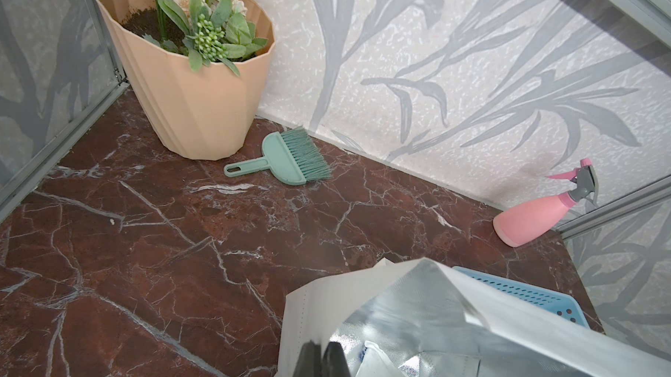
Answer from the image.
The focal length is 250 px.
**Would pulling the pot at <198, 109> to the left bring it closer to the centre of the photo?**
No.

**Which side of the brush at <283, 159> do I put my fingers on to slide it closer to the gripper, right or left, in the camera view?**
Left.

